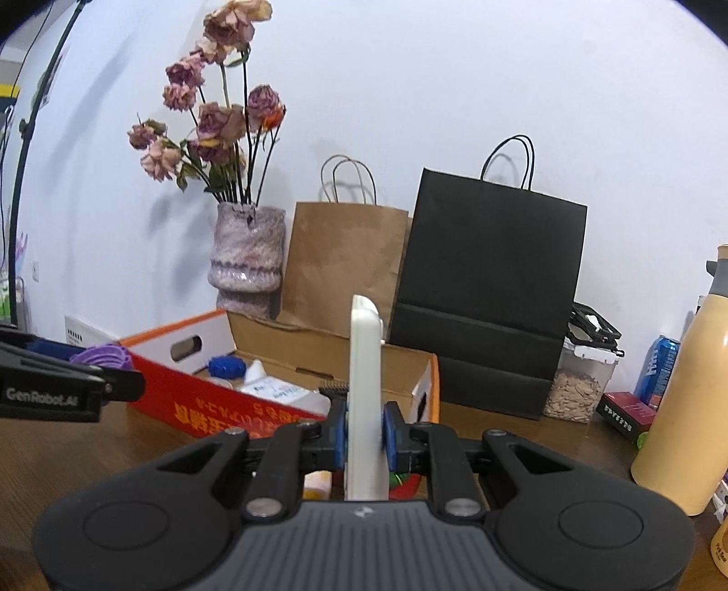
### please estimate depth for the spot at (x=344, y=279)
about 53.2 centimeters

### Say which is more distant from the camera: the box at (x=227, y=404) or the seed jar at (x=577, y=386).
the seed jar

### How far back from the lens is the white remote control at (x=364, y=399)?
about 11.5 centimeters

### In three-dimensional space, how far apart are the box at (x=227, y=404) and the white remote control at (x=364, y=399)?
about 19.6 centimeters

### What's the distance from my viewpoint to the spot at (x=611, y=215)?
about 45.9 centimeters

